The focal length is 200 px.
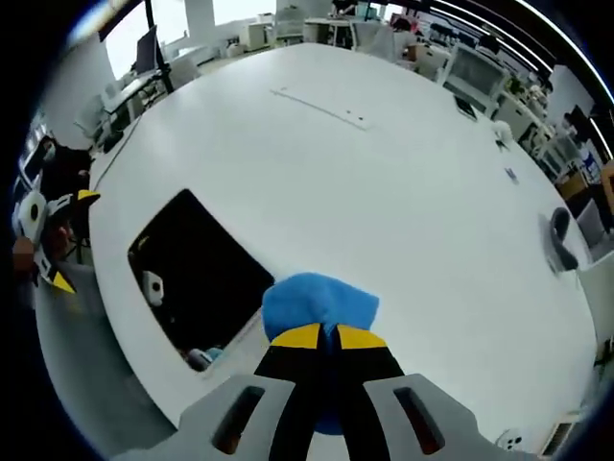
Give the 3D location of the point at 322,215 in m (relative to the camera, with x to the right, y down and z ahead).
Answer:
(0.003, -0.025, 0.265)

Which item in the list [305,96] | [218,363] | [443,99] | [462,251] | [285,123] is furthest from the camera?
[443,99]

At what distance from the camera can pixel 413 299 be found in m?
0.222

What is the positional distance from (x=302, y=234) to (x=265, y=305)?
0.136m

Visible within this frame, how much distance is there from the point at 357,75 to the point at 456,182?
1.563ft

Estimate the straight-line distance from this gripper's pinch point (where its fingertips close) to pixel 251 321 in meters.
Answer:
0.119

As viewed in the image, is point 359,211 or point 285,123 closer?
point 359,211

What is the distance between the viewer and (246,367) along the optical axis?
0.591 ft

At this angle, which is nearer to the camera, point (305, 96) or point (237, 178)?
point (237, 178)

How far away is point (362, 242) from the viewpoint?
25.1 centimetres

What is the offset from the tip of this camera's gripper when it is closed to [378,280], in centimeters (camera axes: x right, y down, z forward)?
(5.8, 0.0, 10.3)

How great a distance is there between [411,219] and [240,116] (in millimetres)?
397

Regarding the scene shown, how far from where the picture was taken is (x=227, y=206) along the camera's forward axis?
0.872 ft

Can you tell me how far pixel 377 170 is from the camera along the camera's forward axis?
1.005 ft

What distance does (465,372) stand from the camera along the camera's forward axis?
175 millimetres

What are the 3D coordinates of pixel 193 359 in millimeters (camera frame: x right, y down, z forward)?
(-149, 147, 171)

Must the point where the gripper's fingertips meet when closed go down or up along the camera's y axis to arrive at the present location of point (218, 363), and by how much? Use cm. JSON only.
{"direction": "down", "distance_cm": 9.3}

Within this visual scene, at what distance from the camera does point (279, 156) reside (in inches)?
12.20

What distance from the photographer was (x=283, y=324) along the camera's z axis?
0.381 ft

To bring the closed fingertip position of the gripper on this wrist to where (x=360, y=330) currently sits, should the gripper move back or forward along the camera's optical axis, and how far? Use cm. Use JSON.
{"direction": "back", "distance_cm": 3.2}

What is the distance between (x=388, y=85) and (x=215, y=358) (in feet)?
2.449

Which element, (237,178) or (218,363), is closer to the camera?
(218,363)

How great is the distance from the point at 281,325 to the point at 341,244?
0.149 meters

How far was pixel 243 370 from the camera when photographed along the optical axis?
0.584ft

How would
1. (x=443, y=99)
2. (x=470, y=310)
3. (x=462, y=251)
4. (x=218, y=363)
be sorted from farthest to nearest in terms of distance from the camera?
(x=443, y=99) > (x=462, y=251) > (x=470, y=310) > (x=218, y=363)

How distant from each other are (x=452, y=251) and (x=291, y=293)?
24.7cm

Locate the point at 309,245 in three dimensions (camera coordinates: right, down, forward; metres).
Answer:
(-0.013, 0.013, 0.247)
